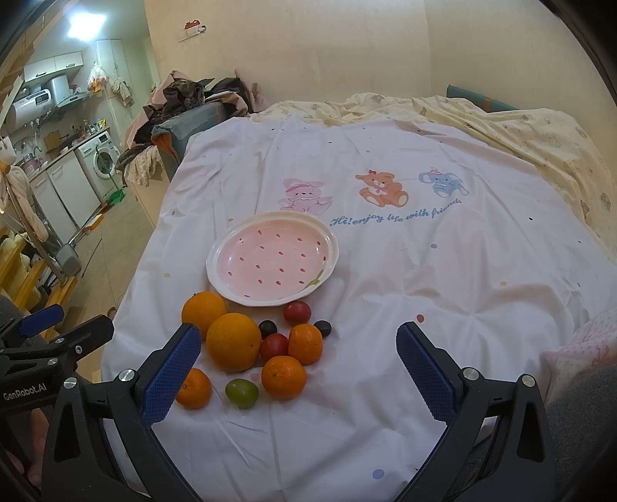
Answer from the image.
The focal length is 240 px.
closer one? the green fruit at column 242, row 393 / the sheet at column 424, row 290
green fruit
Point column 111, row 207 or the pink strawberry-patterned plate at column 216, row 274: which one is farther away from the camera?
point column 111, row 207
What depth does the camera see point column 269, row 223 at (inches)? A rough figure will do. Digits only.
16
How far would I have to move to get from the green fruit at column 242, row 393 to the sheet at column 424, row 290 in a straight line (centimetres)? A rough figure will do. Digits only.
26
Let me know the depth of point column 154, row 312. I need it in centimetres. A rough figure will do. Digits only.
29
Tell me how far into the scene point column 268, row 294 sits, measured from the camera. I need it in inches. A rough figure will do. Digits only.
13
